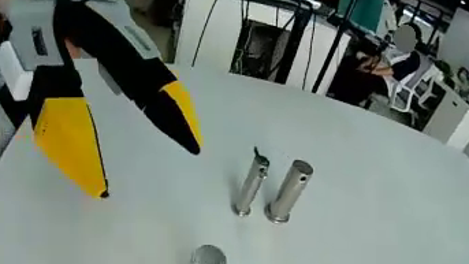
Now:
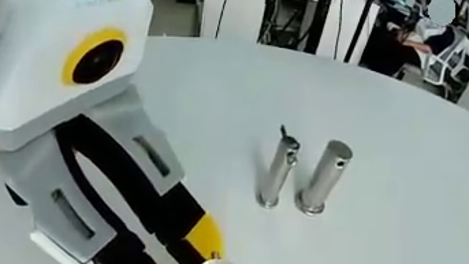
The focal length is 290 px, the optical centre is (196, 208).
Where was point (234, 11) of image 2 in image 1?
[210, 42]
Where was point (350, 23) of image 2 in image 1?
[320, 55]
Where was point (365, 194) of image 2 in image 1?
[327, 208]
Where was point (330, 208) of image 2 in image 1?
[294, 218]
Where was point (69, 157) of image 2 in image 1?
moved
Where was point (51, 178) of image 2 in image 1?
moved
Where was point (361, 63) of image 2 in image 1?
[329, 93]
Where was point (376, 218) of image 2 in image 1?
[337, 227]
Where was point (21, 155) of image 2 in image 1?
moved
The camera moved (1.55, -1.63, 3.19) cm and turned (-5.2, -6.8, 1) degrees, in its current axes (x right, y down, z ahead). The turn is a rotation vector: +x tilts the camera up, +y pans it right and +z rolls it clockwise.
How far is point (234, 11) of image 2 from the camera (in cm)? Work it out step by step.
Same point in image 1: (210, 42)
Lens distortion: too large to triangulate
Estimated depth ≈ 162.3 cm
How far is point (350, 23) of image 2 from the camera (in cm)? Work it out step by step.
Same point in image 1: (320, 55)
Lens distortion: too large to triangulate
Estimated depth ≈ 144.4 cm
